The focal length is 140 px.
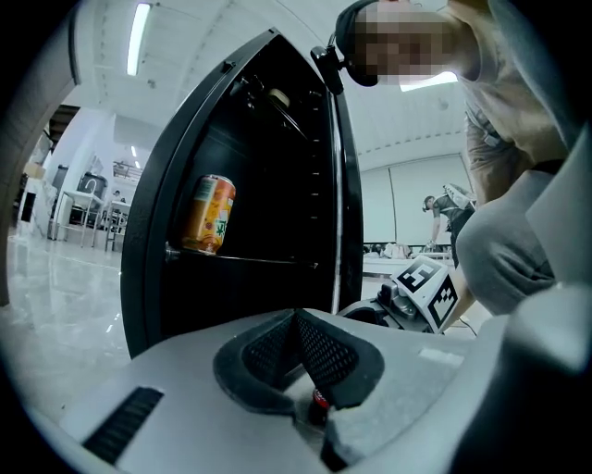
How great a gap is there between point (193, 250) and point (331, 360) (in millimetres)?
188

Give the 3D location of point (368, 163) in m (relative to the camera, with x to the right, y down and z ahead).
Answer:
(2.041, -2.015, 3.298)

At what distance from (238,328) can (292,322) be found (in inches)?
1.72

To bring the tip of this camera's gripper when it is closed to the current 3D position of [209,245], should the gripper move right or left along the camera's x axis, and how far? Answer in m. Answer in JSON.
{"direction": "left", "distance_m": 0.122}

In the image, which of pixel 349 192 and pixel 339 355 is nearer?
pixel 339 355

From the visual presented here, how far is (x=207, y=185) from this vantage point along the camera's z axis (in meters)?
0.168

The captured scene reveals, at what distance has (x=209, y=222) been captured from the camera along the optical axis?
0.168 meters

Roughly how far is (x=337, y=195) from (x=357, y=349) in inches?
12.80

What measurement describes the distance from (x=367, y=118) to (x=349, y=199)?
11.235ft

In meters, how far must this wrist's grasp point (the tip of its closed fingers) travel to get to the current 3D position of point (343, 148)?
0.412

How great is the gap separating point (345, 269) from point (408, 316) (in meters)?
0.182

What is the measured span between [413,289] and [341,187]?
275 mm

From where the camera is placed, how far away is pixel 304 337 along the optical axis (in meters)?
0.084

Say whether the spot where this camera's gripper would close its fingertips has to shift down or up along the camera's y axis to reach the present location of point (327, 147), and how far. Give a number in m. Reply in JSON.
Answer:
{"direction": "up", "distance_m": 0.302}

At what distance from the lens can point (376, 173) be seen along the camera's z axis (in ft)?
11.084

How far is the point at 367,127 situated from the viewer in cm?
247.4

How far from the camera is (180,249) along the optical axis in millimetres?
137

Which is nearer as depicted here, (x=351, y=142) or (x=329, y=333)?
(x=329, y=333)

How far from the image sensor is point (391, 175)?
3.092 metres

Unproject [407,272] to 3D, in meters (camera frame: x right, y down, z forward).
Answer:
(0.179, 0.057, 0.181)

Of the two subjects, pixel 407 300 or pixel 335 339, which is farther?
pixel 407 300

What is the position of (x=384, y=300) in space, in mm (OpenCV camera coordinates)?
(141, 100, 185)

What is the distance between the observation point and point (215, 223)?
0.567ft

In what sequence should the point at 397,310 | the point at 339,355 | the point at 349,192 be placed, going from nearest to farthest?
the point at 339,355 → the point at 397,310 → the point at 349,192

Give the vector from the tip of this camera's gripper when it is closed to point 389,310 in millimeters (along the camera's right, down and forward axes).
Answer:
(133, 56, 57)

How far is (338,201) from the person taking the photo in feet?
1.070

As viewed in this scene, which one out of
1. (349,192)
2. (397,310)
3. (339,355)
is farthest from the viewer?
(349,192)
